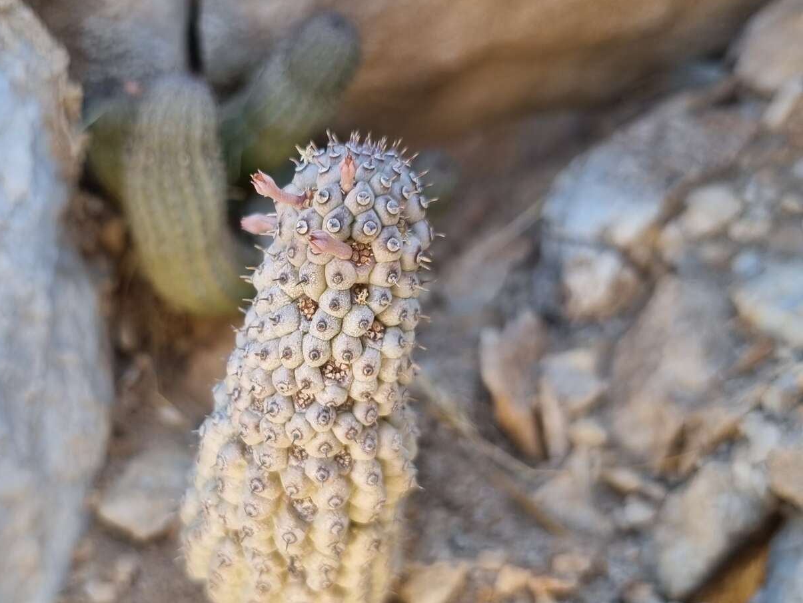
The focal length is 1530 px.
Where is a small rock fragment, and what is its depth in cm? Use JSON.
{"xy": [668, 365], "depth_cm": 37.7}
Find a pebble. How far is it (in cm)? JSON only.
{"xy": [515, 379], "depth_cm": 39.7}
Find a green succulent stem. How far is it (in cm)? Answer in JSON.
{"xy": [171, 193], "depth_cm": 37.5}
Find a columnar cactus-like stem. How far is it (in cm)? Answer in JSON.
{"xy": [317, 405], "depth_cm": 30.6}
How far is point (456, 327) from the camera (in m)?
0.42
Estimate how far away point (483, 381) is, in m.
0.40
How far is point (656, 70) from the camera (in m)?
0.45
